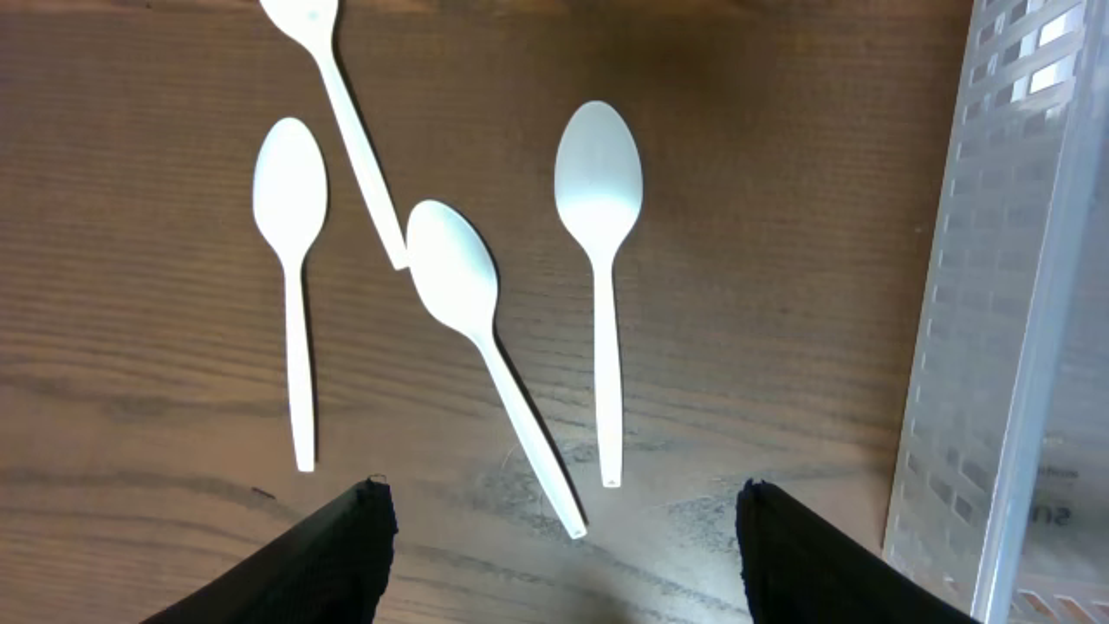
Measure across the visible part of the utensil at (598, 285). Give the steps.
Actual size ≈ 15.1 cm
Opposite edges: (598, 103), (598, 446)
Size in pixels = 446 − 103 = 343 px
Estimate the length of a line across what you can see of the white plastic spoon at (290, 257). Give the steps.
Actual size ≈ 14.3 cm
Opposite edges: (290, 118), (290, 416)
Size in pixels = 416 − 118 = 298 px
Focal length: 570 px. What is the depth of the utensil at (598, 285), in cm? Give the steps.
Distance from the camera = focal length × actual size ÷ size in pixels = 570 × 15.1 ÷ 343 = 25.1 cm
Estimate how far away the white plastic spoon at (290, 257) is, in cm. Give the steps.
Distance from the camera = focal length × actual size ÷ size in pixels = 570 × 14.3 ÷ 298 = 27.4 cm
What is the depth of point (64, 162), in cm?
27.9
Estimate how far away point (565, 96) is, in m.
0.240
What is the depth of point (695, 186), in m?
0.237
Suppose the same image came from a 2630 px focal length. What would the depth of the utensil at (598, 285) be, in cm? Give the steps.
Distance from the camera = focal length × actual size ÷ size in pixels = 2630 × 15.1 ÷ 343 = 115.8 cm
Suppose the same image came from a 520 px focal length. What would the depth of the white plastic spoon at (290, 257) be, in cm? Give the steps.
Distance from the camera = focal length × actual size ÷ size in pixels = 520 × 14.3 ÷ 298 = 25.0 cm
